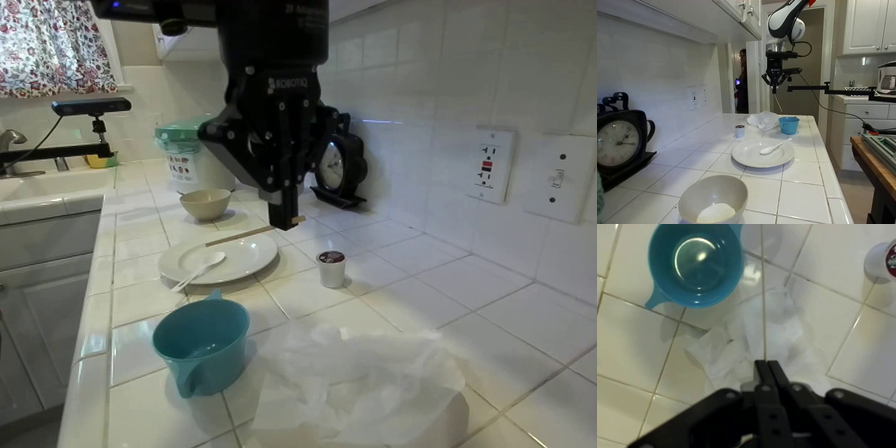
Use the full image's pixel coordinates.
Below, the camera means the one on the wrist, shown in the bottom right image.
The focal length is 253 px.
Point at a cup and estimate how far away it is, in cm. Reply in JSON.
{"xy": [696, 298], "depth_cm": 29.5}
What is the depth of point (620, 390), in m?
0.36
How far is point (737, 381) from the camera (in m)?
0.34
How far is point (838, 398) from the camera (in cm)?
11.6
